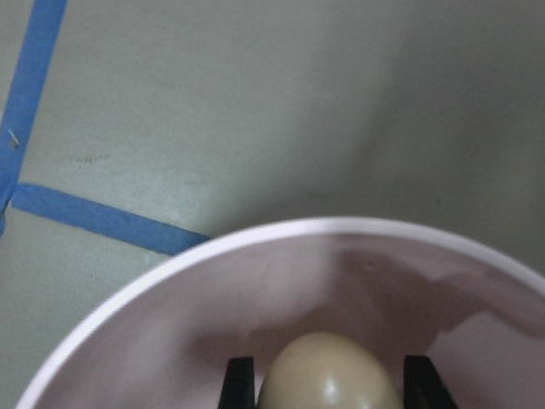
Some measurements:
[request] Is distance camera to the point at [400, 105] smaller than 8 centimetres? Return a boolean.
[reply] False
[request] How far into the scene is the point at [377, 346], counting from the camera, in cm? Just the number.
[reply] 17.4
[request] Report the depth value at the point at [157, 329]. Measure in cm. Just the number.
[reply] 15.3
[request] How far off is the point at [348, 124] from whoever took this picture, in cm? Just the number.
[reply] 17.5
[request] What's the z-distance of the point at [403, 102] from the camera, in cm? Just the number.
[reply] 17.4
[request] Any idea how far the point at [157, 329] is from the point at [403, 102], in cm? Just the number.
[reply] 10.8
